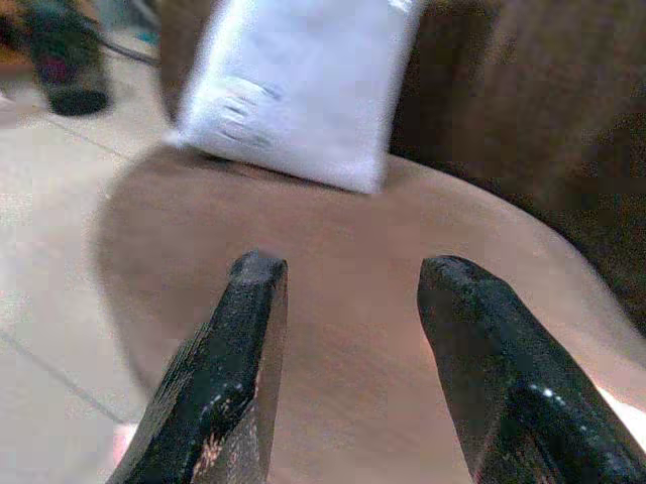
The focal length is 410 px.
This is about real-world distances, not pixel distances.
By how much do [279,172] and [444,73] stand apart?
0.29 m

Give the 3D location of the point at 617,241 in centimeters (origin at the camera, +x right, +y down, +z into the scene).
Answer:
(35.0, 0.4, 48.5)

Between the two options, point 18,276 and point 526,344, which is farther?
point 18,276

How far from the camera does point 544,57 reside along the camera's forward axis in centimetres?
53.6

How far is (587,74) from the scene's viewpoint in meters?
0.51

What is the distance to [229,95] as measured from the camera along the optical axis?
46.0cm

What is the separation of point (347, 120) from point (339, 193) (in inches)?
3.51

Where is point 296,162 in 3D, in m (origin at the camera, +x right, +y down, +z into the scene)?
(-0.034, -0.091, 0.490)

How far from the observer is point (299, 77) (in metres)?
0.45

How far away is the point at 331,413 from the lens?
1.018 feet

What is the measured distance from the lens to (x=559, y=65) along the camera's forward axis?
528 millimetres

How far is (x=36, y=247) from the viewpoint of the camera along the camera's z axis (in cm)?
90.1

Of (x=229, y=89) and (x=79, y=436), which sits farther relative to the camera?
(x=79, y=436)

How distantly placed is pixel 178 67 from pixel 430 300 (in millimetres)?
555

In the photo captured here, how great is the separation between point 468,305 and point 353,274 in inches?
12.77

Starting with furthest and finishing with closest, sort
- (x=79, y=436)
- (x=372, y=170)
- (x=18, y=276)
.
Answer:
(x=18, y=276) > (x=79, y=436) > (x=372, y=170)

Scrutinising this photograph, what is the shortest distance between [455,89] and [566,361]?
60.0cm

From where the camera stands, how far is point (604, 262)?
50.3cm

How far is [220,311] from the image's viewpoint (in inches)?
2.73

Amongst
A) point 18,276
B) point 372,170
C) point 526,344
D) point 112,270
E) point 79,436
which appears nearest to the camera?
point 526,344

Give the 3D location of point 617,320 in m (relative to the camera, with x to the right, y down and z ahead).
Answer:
(0.320, 0.090, 0.444)

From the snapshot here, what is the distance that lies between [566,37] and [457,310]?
593mm

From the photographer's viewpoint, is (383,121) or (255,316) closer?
(255,316)
